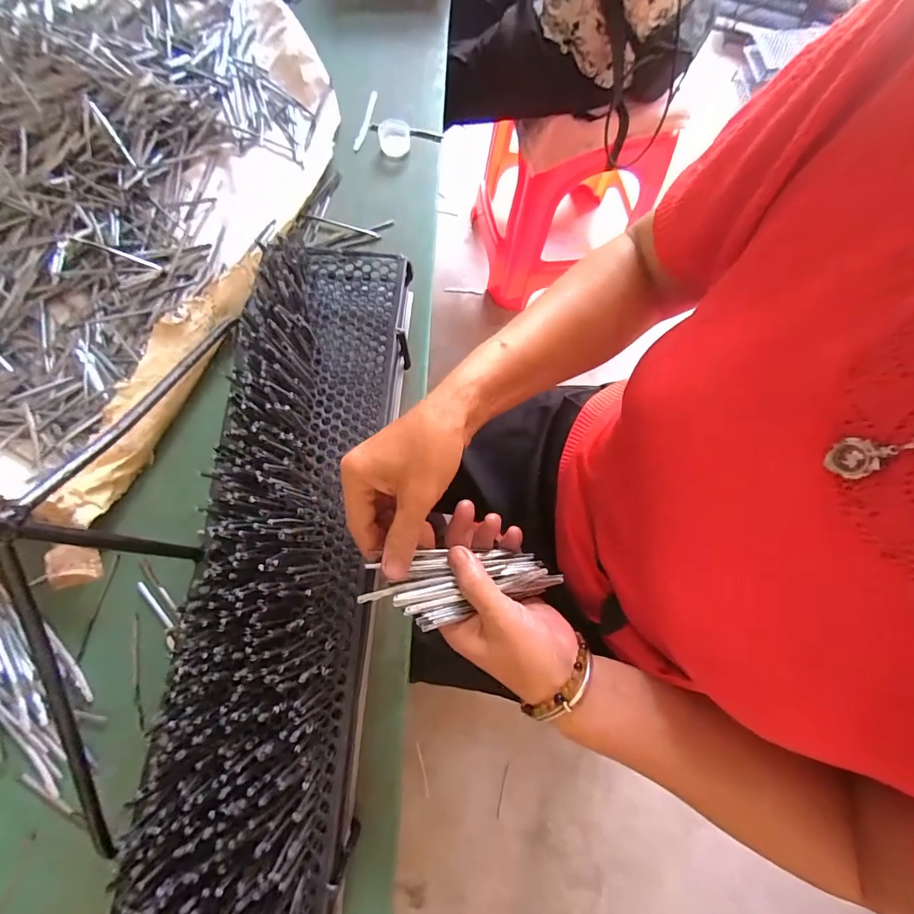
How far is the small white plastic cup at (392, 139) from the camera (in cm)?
56.6
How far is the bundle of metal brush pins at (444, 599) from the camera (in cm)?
29.7
